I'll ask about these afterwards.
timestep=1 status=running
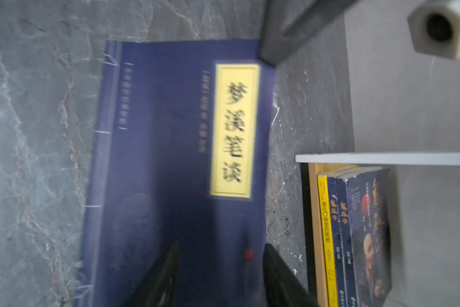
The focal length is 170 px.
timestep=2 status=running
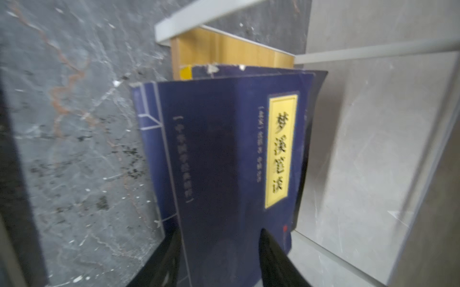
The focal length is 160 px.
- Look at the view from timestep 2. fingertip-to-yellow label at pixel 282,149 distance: 3 inches
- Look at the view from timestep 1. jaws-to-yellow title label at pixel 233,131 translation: right: 0 inches / up: 2 inches / forward: 2 inches
